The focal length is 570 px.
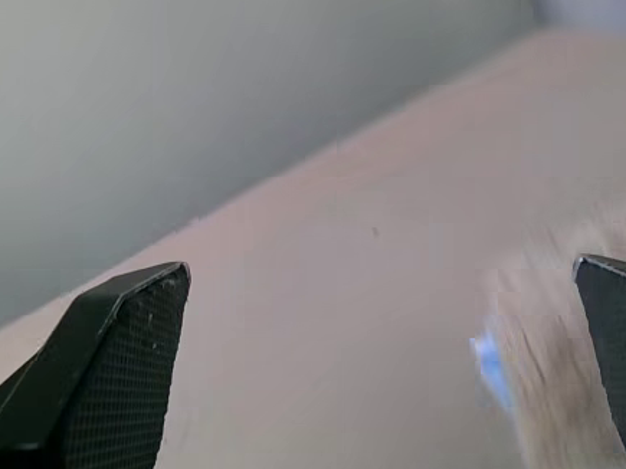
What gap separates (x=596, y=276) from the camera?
0.10 meters

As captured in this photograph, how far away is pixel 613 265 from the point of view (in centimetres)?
9.3

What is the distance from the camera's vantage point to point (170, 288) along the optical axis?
0.10m

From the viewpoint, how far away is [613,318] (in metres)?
0.09

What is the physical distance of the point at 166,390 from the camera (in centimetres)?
9.1

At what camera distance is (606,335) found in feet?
0.31

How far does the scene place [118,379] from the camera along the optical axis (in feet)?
0.24

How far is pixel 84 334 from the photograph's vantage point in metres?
0.07
